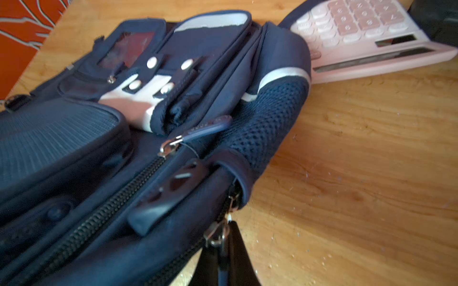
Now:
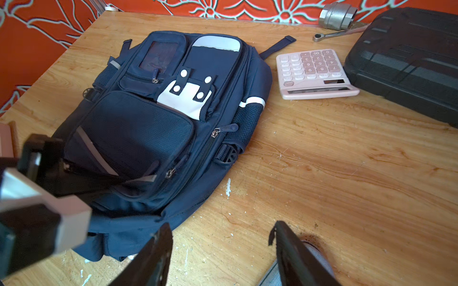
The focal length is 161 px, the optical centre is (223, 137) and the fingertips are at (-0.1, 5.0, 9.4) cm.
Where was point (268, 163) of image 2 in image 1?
[288, 189]
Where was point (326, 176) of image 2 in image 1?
[392, 210]
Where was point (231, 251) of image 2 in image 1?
out of view
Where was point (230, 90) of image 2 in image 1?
[226, 75]
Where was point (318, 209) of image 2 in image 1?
[382, 274]
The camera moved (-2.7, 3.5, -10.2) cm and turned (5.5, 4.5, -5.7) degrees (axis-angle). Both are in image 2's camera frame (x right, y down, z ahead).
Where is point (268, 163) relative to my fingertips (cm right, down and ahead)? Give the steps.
In image 1: (288, 189)
Lens distortion: small
Corrected for the turn = (288, 189) rotated by (-5.5, -4.5, 5.7) degrees = (270, 211)
Parallax in y = 211 - 163 = 48 px
Pixels from centre = 211 - 137 = 74 px
Depth = (focal length × move down - pixels from centre × move ahead) / parallax = (161 × 3.5 - 74 × (-10.2)) / 48 = (563.5 - (-754.8)) / 48 = 1318.3 / 48 = 27.5 cm
Right of the camera ≈ 7.8 cm
Down from the camera ≈ 4.2 cm
From the fingertips = (right, down, depth) - fingertips = (7.8, 4.2, 27.5) - (-0.1, 5.0, 9.4) = (7.9, -0.8, 18.1) cm
Would closing now pinch that exact spot? no
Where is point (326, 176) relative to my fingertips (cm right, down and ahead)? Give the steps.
In image 1: (392, 210)
Lens distortion: small
Corrected for the turn = (392, 210) rotated by (-5.5, -4.5, 5.7) degrees = (367, 239)
Parallax in y = 239 - 176 = 63 px
Pixels from centre = 239 - 137 = 102 px
Depth = (focal length × move down - pixels from centre × move ahead) / parallax = (161 × 3.5 - 102 × (-10.2)) / 63 = (563.5 - (-1040.4)) / 63 = 1603.9 / 63 = 25.5 cm
Right of the camera ≈ 16.5 cm
Down from the camera ≈ 5.7 cm
From the fingertips = (right, down, depth) - fingertips = (16.5, 5.7, 25.5) - (-0.1, 5.0, 9.4) = (16.6, 0.7, 16.1) cm
Would closing now pinch that exact spot? no
